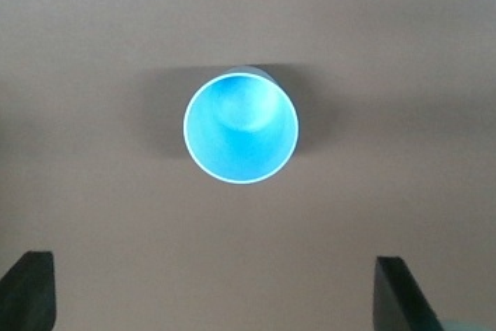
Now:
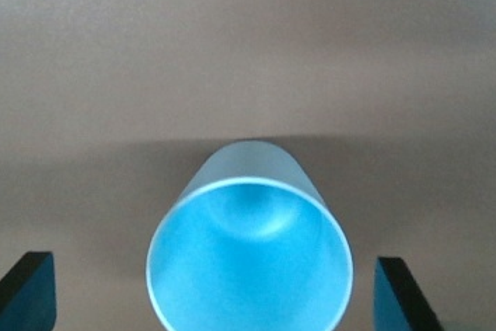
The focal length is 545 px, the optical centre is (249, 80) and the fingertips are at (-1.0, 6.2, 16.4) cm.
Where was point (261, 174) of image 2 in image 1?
[248, 72]
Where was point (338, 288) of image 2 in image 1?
[290, 141]
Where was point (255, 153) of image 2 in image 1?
[246, 70]
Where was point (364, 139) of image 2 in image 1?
[316, 67]
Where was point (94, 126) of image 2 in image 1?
[146, 57]
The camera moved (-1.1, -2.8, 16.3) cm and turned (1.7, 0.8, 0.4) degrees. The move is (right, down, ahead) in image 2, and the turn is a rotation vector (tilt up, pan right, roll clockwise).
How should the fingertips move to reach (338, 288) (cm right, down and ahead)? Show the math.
Same point in image 1: (290, 141)
Lens distortion: small
Without the rotation = (290, 141) rotated by (-1.7, -0.8, -0.4) degrees = (283, 157)
Disparity in y = 157 - 288 = -131 px
Pixels from centre = 157 - 80 = 77 px
Depth = (focal length * move down - pixels from centre * move ahead) / disparity = (545 * (-2.8) - 77 * 16.3) / (-131) = (-1526 - 1255.1) / (-131) = -2781.1 / (-131) = 21.2 cm
Right of the camera = (x - centre x) * depth / focal length = (338 - 249) * 21.2 / 545 = 3.5 cm
Down from the camera = (y - centre y) * depth / focal length = (288 - 80) * 21.2 / 545 = 8.1 cm
Offset = (right, down, depth) - fingertips = (3.5, 8.1, 21.2) - (-1.0, 6.2, 16.4) = (4.5, 1.9, 4.8) cm
Is that point where the fingertips would close? no
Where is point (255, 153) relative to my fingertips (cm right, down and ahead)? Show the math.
Same point in image 1: (246, 70)
Lens distortion: small
Without the rotation = (246, 70) rotated by (-1.7, -0.8, -0.4) degrees = (238, 86)
Disparity in y = 86 - 153 = -67 px
Pixels from centre = 86 - 80 = 6 px
Depth = (focal length * move down - pixels from centre * move ahead) / disparity = (545 * (-2.8) - 6 * 16.3) / (-67) = (-1526 - 97.8) / (-67) = -1623.8 / (-67) = 24.2 cm
Right of the camera = (x - centre x) * depth / focal length = (255 - 249) * 24.2 / 545 = 0.3 cm
Down from the camera = (y - centre y) * depth / focal length = (153 - 80) * 24.2 / 545 = 3.2 cm
Offset = (right, down, depth) - fingertips = (0.3, 3.2, 24.2) - (-1.0, 6.2, 16.4) = (1.3, -3.0, 7.8) cm
Is that point where the fingertips would close? no
